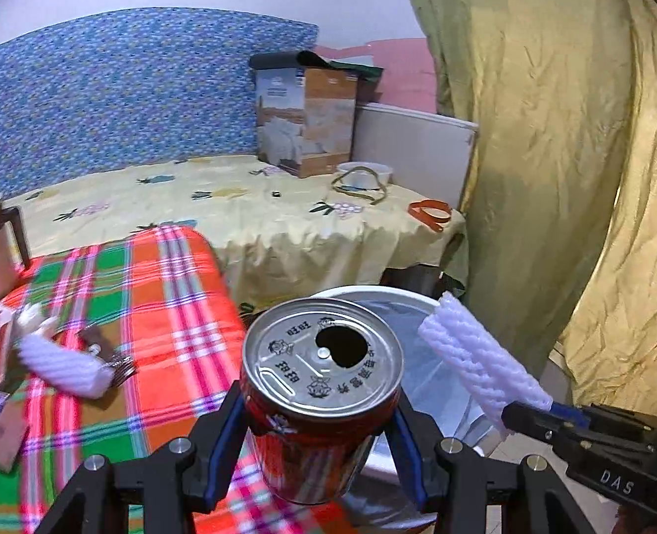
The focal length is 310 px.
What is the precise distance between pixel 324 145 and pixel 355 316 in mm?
1315

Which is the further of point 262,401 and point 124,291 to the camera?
point 124,291

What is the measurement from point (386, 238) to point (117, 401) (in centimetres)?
74.9

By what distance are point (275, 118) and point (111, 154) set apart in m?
0.77

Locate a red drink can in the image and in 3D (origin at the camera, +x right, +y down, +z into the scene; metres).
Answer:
(318,392), at (-0.002, 0.031, 0.073)

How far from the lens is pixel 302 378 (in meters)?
0.08

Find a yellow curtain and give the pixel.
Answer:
(565,140)

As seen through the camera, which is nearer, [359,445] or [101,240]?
[359,445]

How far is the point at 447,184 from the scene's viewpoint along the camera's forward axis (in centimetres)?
109.3

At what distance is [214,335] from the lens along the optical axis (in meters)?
0.26

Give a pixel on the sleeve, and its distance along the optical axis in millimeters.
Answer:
(481, 357), 174 millimeters

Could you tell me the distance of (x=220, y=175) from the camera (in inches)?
46.04

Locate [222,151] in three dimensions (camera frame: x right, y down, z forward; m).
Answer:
(-0.523, -0.603, 1.418)

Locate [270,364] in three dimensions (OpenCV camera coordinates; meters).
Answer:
(-0.016, 0.026, 0.078)

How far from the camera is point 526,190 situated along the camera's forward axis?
0.81 metres

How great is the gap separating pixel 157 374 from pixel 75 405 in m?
0.08

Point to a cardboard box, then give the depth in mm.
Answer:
(303, 120), 1153 mm

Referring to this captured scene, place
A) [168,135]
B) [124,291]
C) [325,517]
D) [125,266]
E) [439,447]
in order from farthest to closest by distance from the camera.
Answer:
[168,135], [125,266], [124,291], [325,517], [439,447]

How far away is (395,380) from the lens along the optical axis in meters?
0.08

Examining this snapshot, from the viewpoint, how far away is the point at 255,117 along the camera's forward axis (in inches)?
56.37

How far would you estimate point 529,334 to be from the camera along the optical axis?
87.5cm

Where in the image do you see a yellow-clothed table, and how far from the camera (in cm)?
[244, 214], 74.4 cm

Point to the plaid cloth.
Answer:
(145, 304)
